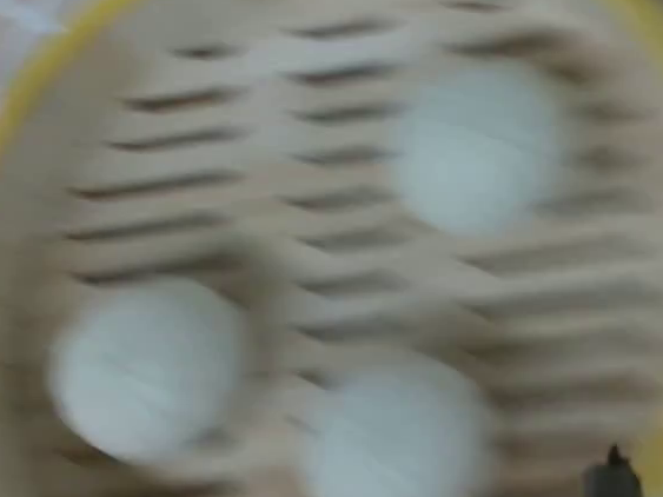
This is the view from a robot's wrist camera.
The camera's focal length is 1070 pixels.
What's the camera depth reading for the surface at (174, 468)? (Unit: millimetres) 337
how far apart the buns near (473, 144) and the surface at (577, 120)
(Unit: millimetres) 38
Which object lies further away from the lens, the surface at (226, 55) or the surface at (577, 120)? surface at (226, 55)
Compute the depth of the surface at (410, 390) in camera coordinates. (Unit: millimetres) 293
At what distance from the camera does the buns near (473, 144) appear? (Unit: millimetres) 298
